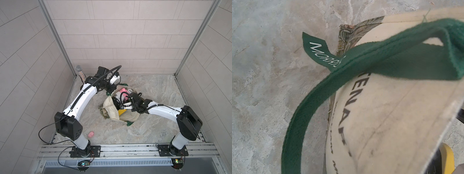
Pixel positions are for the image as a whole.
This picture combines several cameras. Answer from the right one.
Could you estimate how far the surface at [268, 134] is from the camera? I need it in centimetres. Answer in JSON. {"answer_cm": 33.9}
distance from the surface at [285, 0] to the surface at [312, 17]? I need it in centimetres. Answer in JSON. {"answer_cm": 6.3}
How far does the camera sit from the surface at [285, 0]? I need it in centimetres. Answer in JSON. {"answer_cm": 38.0}
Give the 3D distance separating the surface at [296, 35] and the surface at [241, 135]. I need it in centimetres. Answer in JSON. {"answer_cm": 18.7}
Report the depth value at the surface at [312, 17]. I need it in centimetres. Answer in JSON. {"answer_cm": 37.1}
